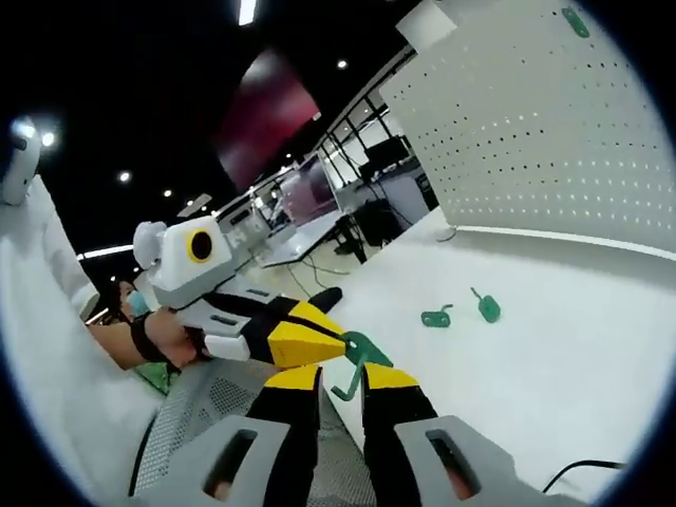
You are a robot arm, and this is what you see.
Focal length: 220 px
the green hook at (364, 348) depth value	12 cm
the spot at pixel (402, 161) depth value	278 cm
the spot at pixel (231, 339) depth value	12 cm
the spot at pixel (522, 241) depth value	30 cm
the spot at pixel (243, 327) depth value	13 cm
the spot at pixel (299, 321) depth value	14 cm
